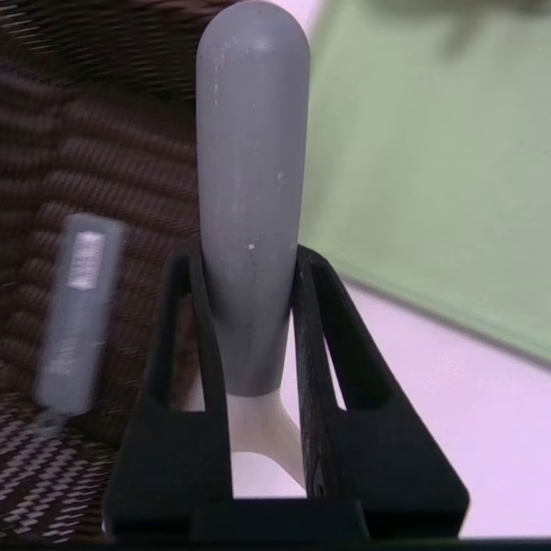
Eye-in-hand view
In the real world, the longest dimension of the slim grey case is about 148 mm.
The true width of the slim grey case is 40 mm.
